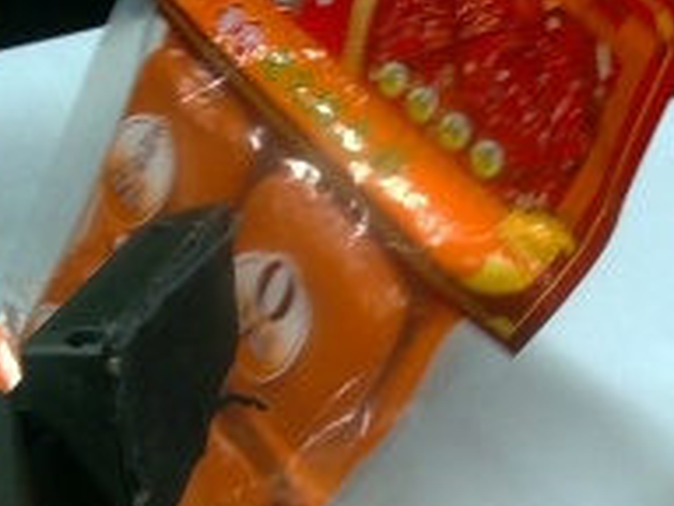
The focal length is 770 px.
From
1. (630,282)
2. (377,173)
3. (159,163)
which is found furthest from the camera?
(630,282)

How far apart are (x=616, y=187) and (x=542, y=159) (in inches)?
0.72

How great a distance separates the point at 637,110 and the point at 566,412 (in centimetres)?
18.4

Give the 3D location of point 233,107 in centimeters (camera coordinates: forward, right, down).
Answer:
(22.4, -2.9, -4.3)

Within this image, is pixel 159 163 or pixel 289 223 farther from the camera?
pixel 159 163

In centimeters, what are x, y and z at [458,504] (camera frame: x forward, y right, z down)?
(28.0, 4.5, 9.1)

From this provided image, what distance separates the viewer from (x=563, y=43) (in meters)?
0.163

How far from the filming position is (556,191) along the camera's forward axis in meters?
0.172

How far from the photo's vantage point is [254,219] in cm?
21.9

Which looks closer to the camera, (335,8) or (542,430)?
(335,8)

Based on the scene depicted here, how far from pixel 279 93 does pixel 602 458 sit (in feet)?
0.625

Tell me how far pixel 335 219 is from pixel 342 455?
0.064 metres

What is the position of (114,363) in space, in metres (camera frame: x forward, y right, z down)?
(0.068, -0.019, 0.009)

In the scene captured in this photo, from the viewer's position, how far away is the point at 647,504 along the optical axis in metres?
0.275

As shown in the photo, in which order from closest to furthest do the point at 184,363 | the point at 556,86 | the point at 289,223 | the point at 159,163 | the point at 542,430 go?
the point at 184,363 < the point at 556,86 < the point at 289,223 < the point at 159,163 < the point at 542,430

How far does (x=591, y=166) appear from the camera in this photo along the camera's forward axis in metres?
0.165

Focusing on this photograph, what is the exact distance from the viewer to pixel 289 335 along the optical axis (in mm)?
212

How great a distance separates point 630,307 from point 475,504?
13.7 centimetres

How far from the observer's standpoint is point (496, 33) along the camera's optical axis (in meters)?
0.174

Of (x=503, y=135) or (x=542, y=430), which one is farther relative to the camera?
(x=542, y=430)

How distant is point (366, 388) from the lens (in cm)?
20.1

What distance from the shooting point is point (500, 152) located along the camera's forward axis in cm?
17.9

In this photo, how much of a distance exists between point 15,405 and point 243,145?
15.9cm
